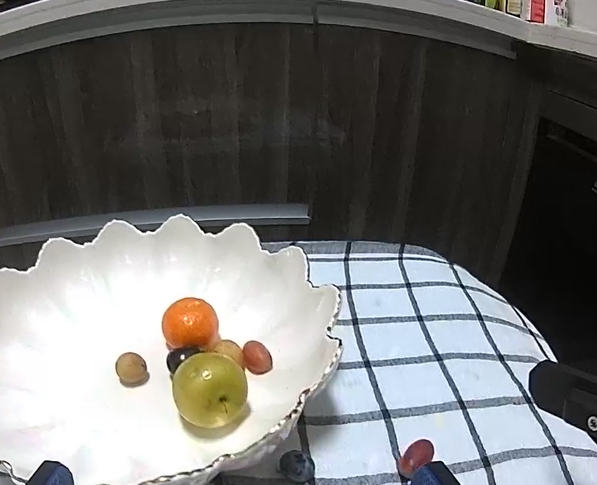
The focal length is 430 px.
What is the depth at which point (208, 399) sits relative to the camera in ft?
0.778

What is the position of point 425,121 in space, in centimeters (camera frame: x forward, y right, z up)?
(69.2, 21.4, 21.1)

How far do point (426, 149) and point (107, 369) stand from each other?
615 millimetres

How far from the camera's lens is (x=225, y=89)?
630 mm

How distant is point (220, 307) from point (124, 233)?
0.383ft

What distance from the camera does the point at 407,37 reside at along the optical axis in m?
0.623

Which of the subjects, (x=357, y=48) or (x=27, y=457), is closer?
(x=27, y=457)

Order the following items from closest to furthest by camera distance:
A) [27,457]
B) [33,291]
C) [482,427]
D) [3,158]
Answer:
1. [27,457]
2. [482,427]
3. [33,291]
4. [3,158]

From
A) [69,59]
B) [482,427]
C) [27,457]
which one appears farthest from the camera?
[69,59]

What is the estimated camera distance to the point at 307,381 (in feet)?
0.836

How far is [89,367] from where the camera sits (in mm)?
296

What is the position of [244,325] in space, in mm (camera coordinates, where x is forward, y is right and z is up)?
(348, -45, -68)

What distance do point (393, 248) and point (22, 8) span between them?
625 millimetres

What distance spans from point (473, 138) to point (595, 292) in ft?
1.080

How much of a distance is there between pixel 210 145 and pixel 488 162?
0.488m

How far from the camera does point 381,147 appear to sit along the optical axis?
0.706m

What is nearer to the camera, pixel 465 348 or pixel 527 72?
pixel 465 348

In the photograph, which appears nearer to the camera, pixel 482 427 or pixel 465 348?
pixel 482 427

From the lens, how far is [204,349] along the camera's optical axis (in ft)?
1.003

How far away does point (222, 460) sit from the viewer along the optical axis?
17.9 cm

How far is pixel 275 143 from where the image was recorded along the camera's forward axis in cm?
68.0

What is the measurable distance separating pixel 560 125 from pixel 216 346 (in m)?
0.653

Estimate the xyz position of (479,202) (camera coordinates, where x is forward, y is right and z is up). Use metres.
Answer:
(0.775, 0.343, 0.089)
